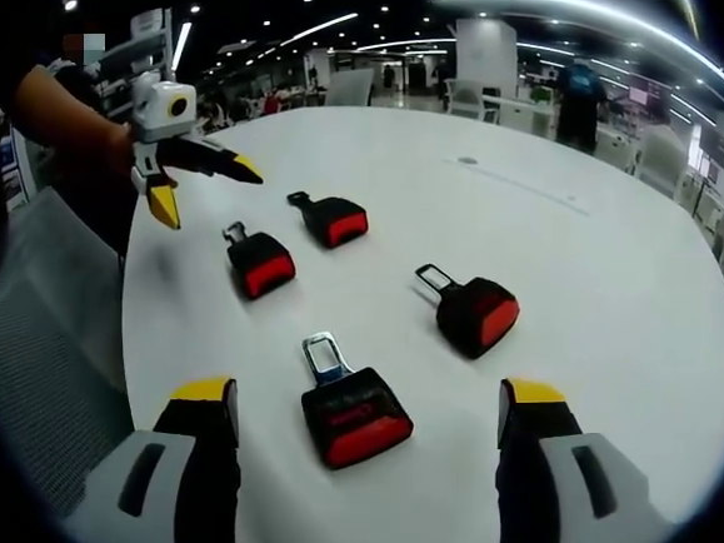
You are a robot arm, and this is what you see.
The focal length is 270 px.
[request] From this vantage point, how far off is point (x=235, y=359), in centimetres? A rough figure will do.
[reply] 19
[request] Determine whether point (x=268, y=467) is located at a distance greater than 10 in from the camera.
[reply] nope
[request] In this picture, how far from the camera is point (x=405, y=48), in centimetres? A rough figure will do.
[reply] 456
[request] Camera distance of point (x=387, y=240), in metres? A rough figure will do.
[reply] 0.30
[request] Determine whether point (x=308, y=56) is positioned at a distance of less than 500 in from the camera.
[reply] yep
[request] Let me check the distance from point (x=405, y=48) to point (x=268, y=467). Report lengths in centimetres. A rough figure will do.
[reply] 708
